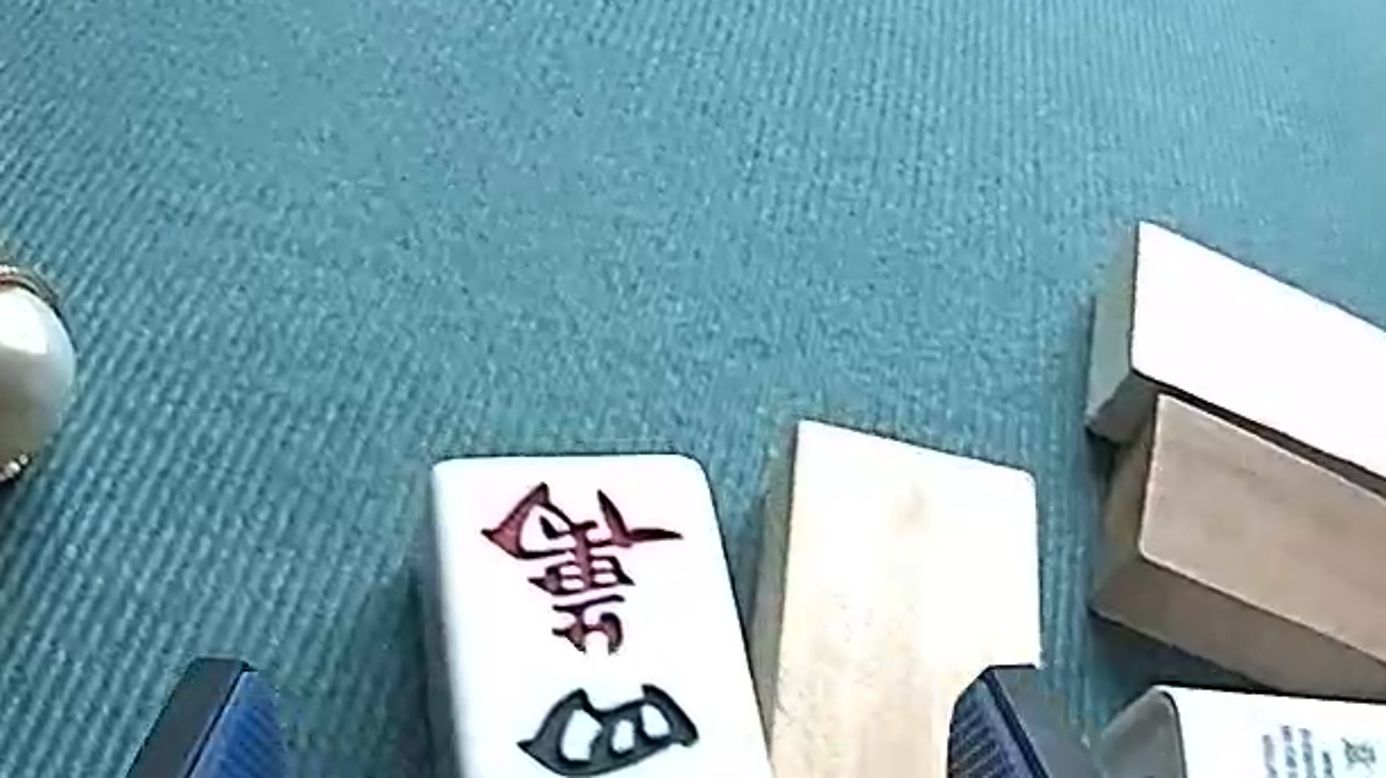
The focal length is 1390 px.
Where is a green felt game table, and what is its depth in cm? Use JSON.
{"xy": [374, 53], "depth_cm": 20.4}
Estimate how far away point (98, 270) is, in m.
0.167
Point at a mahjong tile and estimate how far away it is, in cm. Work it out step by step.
Location: (588, 659)
Edge pixels: (434, 672), (743, 651)
Apparent size = sqrt((743 - 434)^2 + (672 - 651)^2) = 310 px
Physical size ≈ 2.9 cm
Distance = focal length * physical size / apparent size = 1390 * 2.9 / 310 = 13.0 cm
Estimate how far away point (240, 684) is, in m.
0.111
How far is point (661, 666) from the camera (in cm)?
12.8
